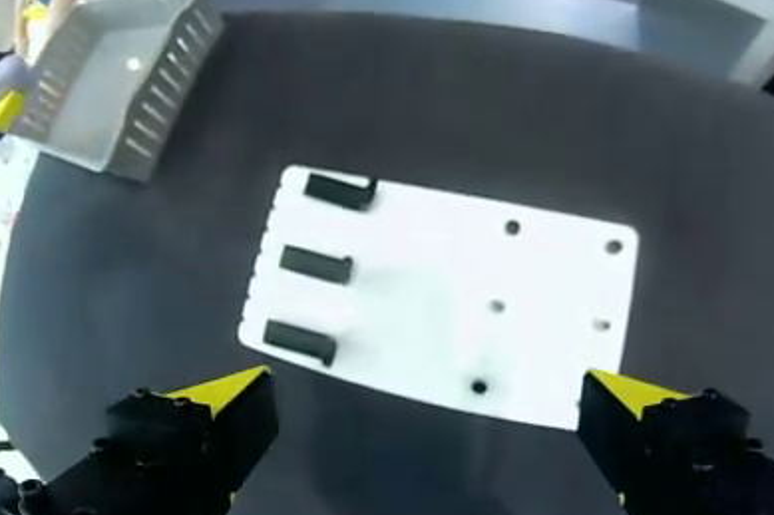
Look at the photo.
If the robot kept only the left half of the image, would the part of the box at x=120, y=76 still be visible?

Yes

A card covers exactly one half of the image, left or right. Which half must it be if the part of the box at x=120, y=76 is showing?

Right

